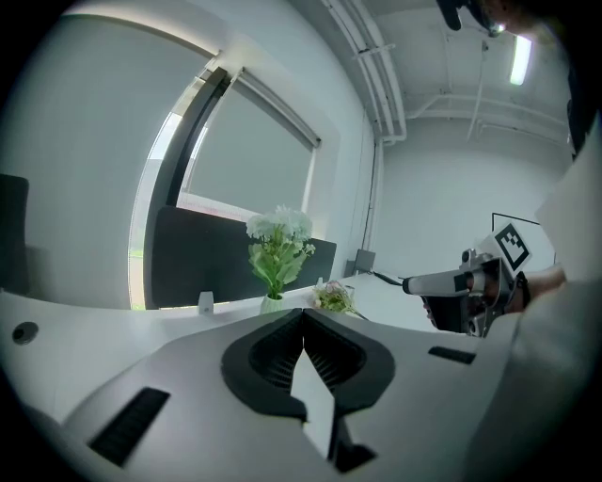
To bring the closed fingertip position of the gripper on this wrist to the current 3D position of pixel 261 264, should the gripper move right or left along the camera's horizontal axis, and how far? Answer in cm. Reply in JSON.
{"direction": "left", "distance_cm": 7.2}

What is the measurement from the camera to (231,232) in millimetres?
348

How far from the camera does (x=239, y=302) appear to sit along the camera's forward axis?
41.5cm

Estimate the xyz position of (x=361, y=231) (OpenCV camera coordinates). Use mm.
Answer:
(706, -110, 1566)

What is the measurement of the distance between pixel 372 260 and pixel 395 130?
1.93 meters

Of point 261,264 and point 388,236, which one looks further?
point 388,236

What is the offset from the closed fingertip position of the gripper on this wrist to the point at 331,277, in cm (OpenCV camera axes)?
(22.8, 22.7, 94.2)

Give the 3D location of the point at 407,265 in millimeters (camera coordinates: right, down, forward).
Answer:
(1443, 343, 1636)

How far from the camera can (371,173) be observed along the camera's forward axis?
1640mm

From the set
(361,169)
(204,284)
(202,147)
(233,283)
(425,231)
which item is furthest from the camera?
(425,231)

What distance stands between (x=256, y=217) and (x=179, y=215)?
0.19 metres

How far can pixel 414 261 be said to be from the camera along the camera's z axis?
1.60m

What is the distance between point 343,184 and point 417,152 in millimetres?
1829

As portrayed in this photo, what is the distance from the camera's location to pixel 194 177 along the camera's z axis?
44.1 cm

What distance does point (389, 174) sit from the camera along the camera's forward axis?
1.82 m

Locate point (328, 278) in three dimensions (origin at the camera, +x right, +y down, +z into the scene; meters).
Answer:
(0.166, 0.223, 0.815)

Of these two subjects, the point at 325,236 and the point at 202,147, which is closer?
the point at 202,147

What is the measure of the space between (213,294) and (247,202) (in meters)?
0.45

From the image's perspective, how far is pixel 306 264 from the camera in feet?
2.03

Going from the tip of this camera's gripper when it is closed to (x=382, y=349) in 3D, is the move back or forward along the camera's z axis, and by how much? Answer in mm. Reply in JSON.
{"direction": "back", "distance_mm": 63}

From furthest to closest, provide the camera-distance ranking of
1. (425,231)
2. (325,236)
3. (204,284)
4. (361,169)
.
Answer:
(425,231) > (361,169) > (325,236) > (204,284)

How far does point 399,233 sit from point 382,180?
81.6 cm

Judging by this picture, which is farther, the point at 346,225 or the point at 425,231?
the point at 425,231

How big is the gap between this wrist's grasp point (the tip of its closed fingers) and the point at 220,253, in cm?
30.9

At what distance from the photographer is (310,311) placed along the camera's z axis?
0.10 meters

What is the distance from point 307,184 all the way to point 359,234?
0.91 metres

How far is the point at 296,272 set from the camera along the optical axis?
0.25 metres
